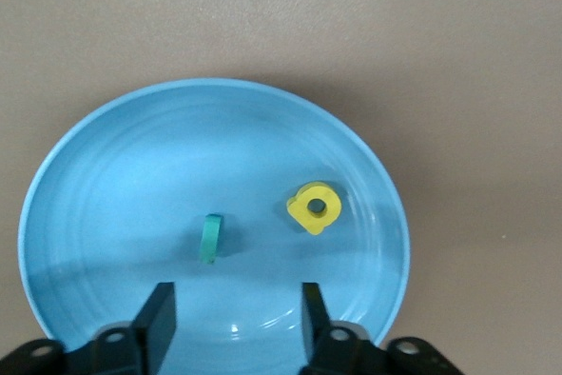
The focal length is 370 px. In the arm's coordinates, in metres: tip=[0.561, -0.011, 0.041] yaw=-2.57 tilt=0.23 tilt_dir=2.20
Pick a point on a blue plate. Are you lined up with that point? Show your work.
Blue plate: at (105, 187)
Where the gripper would land: (240, 247)
Error right in the image ≈ -0.069 m
Error up in the image ≈ 0.039 m
Image right, in the arm's axes = (cos(yaw), sin(yaw)) = (cos(-2.57), sin(-2.57)) = (-0.841, -0.541)
Image up, in the arm's axes = (-sin(yaw), cos(yaw)) = (0.541, -0.841)
Move = error right * image right + error up * image up = -0.069 * (-0.841, -0.541) + 0.039 * (0.541, -0.841) = (0.079, 0.005) m
Goal = tip + move = (0.561, -0.011) + (0.079, 0.005) = (0.640, -0.006) m
Distance to move = sqrt(0.079^2 + 0.005^2) = 0.079 m
Lined up (within 0.02 m)? 0.079 >= 0.02, so no
